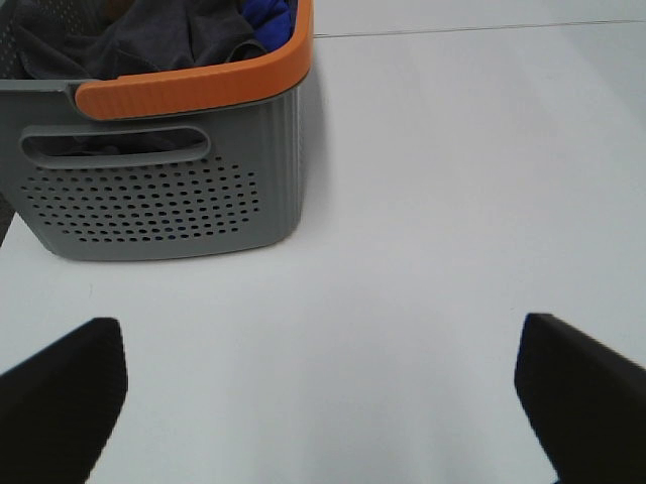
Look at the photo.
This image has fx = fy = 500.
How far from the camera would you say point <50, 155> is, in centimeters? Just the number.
34.3

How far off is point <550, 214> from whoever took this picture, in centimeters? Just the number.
47.8

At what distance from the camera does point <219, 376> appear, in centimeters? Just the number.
37.2

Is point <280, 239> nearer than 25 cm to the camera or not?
Nope.

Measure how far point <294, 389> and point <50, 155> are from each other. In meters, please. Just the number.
0.236

